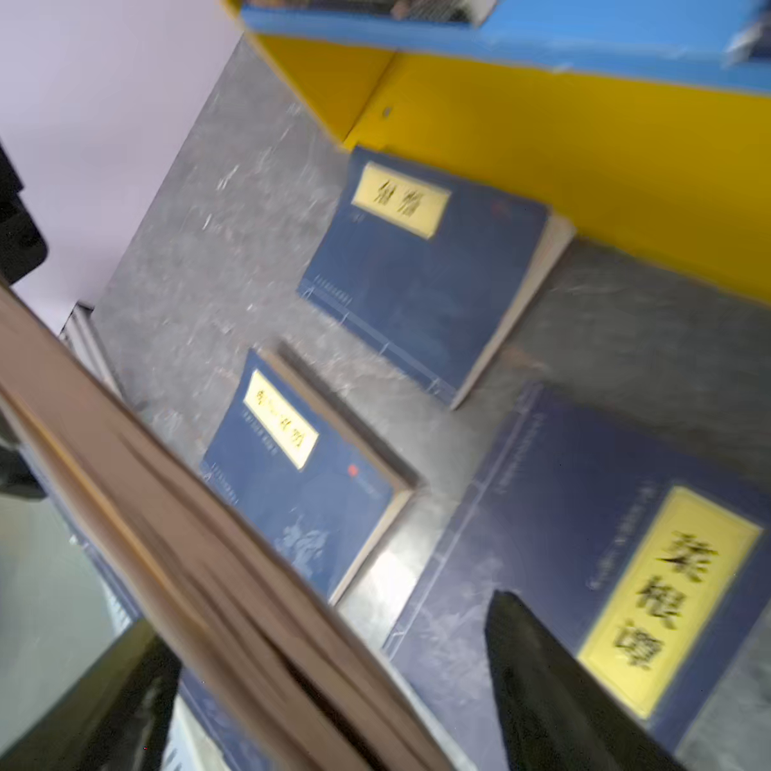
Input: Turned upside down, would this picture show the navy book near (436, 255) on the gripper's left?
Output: yes
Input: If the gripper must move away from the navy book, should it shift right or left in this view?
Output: left
